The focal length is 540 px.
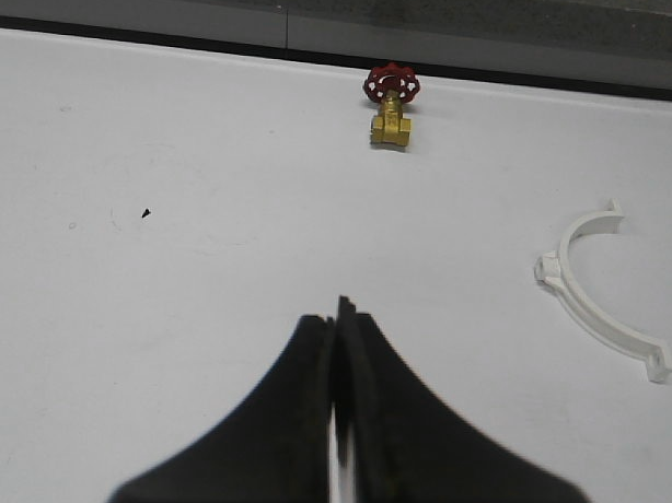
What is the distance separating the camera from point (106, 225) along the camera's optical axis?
0.396 metres

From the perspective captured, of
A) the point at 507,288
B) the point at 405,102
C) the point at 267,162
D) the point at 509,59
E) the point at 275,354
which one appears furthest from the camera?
the point at 509,59

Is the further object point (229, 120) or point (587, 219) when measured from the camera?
point (229, 120)

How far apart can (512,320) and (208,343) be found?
20.8 centimetres

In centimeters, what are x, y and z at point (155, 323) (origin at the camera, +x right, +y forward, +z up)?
(-11.7, 35.2, -4.6)

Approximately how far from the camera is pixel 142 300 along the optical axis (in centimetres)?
36.1

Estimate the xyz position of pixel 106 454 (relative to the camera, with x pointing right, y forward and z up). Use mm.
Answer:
(-125, 301, -111)

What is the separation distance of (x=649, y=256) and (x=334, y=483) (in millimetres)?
327

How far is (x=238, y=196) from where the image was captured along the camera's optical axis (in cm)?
42.8

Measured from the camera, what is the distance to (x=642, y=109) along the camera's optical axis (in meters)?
0.550

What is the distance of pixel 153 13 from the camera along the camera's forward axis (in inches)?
20.61

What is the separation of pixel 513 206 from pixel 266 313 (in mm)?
228

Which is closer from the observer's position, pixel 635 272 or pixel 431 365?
pixel 431 365

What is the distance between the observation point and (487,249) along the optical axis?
41.8cm

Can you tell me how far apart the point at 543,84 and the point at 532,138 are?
0.094 m

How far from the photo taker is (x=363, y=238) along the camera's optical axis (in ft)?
1.355

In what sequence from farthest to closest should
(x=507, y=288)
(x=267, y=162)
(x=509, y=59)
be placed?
(x=509, y=59) → (x=267, y=162) → (x=507, y=288)

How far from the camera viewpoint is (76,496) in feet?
0.942

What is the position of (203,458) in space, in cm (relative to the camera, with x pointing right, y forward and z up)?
(-1.6, 6.5, -2.4)

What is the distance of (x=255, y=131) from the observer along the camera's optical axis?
47.7cm

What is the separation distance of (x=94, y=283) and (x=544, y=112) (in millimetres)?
438

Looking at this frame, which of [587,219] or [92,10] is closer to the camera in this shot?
[587,219]

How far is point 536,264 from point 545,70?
0.250 m
